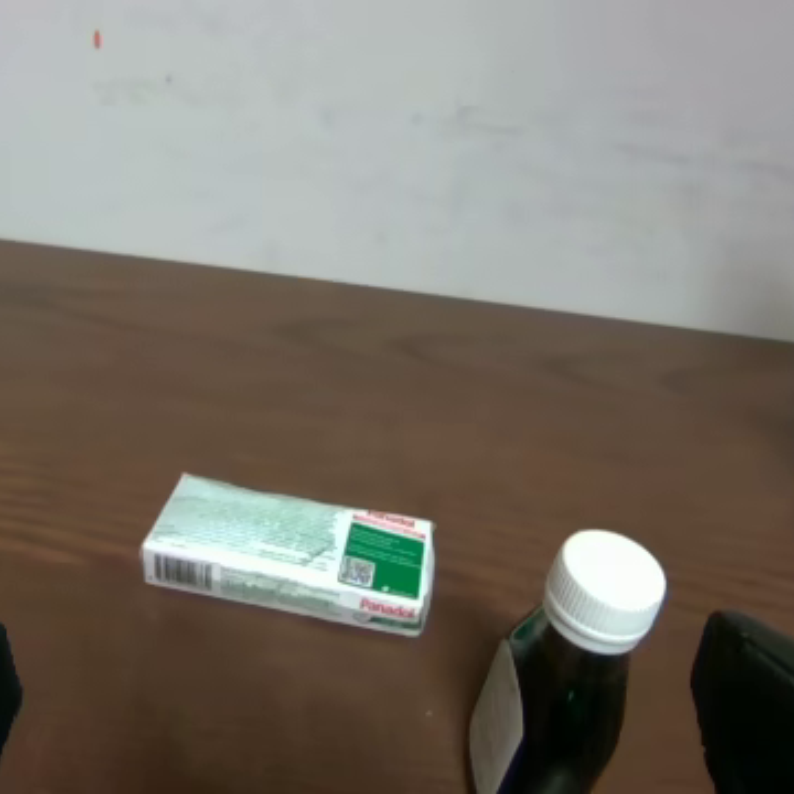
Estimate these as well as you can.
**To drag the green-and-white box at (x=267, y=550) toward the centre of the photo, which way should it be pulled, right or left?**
Right

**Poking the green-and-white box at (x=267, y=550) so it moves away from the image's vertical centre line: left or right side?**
Right

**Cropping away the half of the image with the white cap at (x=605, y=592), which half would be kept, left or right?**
Left

